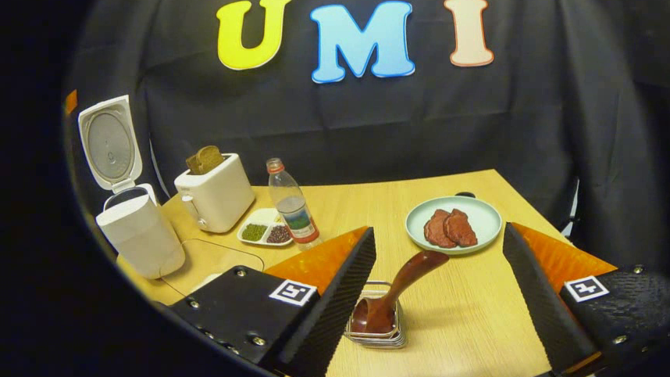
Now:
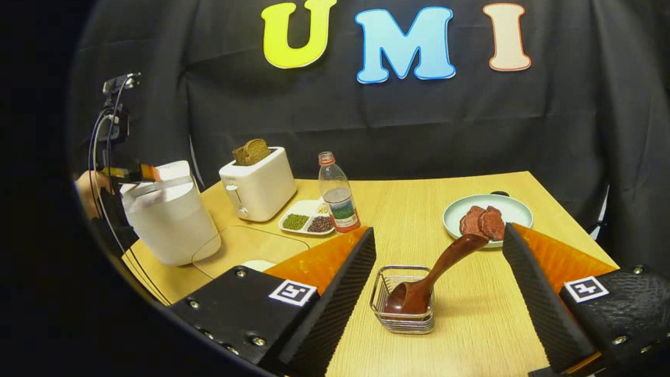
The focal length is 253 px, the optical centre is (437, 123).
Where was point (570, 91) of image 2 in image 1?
[534, 86]
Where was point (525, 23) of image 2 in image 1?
[487, 16]
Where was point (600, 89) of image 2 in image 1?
[566, 83]
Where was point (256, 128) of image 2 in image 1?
[213, 134]
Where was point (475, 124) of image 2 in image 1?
[436, 123]
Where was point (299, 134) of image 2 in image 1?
[255, 138]
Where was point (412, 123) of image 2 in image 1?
[370, 123]
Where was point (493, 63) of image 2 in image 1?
[454, 59]
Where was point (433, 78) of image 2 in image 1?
[391, 76]
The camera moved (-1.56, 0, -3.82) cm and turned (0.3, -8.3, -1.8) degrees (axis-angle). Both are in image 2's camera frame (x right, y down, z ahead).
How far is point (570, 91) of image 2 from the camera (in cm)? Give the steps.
Same point in image 1: (534, 86)
Lens distortion: too large to triangulate
Depth by eye ≈ 82.6 cm
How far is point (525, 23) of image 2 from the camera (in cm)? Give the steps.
Same point in image 1: (487, 16)
Lens distortion: too large to triangulate
Depth by eye ≈ 83.5 cm
